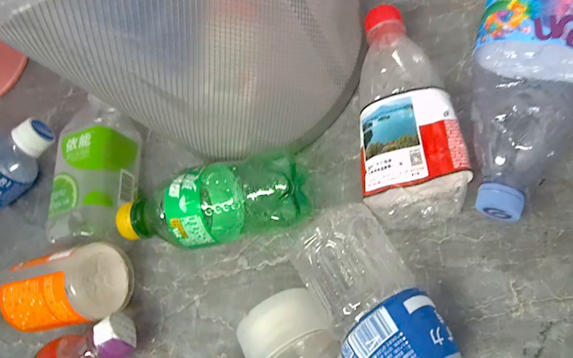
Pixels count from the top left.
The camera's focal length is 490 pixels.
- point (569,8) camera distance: 31 centimeters
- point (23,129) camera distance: 54 centimeters
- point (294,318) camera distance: 32 centimeters
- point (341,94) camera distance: 42 centimeters
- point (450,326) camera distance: 32 centimeters
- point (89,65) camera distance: 31 centimeters
